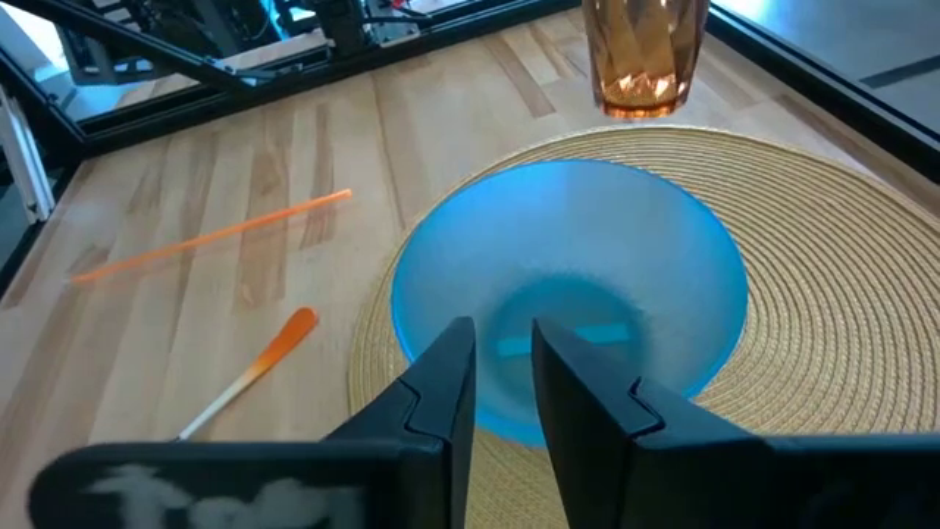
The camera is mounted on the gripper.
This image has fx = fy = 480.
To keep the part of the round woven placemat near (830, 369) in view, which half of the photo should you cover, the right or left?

Left

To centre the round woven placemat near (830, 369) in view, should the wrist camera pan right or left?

Right

